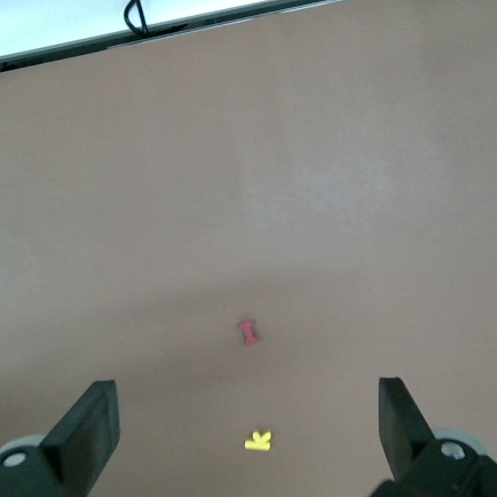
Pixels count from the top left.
Under 20 cm from my fingertips to the red letter at (247,333)? (yes/no)

no

